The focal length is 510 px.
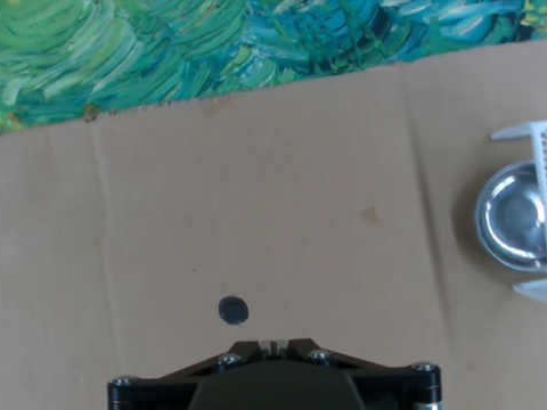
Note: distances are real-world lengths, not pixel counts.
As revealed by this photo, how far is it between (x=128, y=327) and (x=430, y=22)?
0.318 meters

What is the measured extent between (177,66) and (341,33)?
0.409 ft

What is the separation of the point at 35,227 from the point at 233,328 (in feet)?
0.532

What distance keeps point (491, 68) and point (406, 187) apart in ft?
0.354

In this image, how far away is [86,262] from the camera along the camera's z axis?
0.380m

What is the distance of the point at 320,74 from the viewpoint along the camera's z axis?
387 millimetres

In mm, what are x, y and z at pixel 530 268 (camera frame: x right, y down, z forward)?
(185, 46, 370)

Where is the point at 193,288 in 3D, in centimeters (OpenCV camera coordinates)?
(-6.0, 6.2, 38.1)

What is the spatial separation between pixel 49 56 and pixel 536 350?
420 mm

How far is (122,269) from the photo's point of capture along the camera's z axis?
0.381 m

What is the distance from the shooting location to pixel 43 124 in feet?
1.263

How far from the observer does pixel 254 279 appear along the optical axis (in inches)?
15.01

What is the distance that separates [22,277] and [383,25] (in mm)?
324

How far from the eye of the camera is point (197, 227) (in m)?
0.382

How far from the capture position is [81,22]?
386 mm

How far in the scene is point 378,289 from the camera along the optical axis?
380 millimetres

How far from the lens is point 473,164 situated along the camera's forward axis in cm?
38.1

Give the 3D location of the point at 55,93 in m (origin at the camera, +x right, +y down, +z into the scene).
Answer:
(-0.161, -0.082, 0.385)
